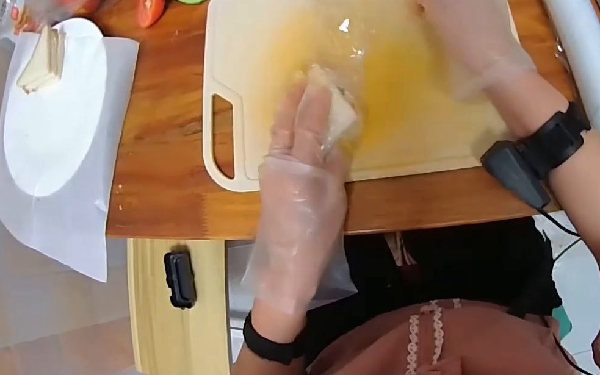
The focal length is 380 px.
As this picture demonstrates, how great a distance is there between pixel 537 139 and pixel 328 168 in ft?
0.575

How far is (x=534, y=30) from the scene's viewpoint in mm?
306

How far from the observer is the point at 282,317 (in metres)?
0.305

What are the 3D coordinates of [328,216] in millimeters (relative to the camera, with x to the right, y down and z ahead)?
(22, 22, 295)

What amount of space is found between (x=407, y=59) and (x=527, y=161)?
14.8 cm

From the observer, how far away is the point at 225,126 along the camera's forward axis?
0.384m

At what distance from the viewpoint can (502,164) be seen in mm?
283

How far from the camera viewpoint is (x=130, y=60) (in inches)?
15.98

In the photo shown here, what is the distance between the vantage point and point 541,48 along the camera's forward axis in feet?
0.994

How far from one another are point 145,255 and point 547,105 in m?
0.735

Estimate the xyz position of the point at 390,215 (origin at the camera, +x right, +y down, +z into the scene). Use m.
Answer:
(0.082, 0.027, 0.338)

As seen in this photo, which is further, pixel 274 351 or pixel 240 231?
pixel 240 231

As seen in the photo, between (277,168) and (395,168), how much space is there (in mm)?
113

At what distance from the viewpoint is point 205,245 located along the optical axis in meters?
0.700

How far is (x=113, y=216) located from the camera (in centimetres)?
41.4

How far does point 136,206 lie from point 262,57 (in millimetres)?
219

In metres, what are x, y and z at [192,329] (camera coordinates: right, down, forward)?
(-0.216, 0.283, 0.689)

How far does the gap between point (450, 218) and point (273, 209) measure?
0.161 m

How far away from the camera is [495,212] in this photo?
319 millimetres
